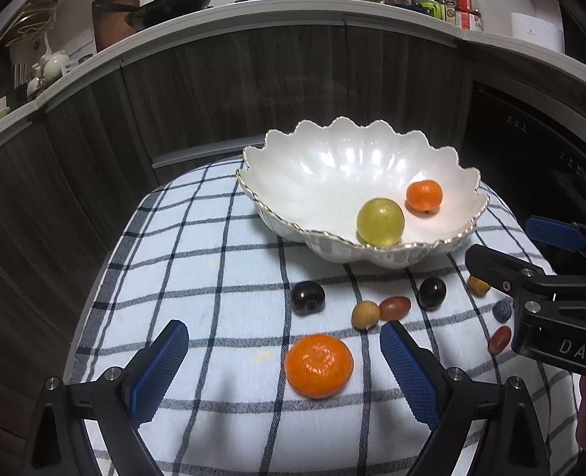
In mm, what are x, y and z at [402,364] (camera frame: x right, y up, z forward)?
(44, -50, 82)

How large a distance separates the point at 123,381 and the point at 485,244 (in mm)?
340

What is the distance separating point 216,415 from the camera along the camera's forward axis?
0.134m

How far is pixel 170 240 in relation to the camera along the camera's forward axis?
0.269 m

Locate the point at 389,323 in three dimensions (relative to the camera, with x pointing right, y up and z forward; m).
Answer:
(0.044, -0.038, 0.102)

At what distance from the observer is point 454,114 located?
1.963 feet

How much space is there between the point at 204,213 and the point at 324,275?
17.7cm

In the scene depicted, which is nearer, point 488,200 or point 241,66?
point 488,200

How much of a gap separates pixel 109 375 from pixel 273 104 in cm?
66.1

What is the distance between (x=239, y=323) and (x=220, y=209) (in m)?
0.166

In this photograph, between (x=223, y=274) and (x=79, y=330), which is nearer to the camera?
(x=223, y=274)

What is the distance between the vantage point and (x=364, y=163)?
0.355 m

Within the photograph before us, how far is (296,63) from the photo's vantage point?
1.672ft

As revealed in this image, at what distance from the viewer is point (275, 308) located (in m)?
0.202

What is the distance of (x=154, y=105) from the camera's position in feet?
1.727

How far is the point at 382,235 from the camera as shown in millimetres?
218

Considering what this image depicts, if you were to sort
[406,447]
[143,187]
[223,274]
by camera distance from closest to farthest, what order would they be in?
[406,447] → [223,274] → [143,187]
